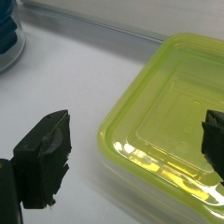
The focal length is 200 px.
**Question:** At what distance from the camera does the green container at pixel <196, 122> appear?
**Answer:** approximately 7.9 in

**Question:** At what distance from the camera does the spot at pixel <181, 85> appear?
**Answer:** approximately 9.0 in

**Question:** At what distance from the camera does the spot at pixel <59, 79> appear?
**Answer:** approximately 10.5 in

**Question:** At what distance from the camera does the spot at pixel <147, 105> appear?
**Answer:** approximately 8.7 in

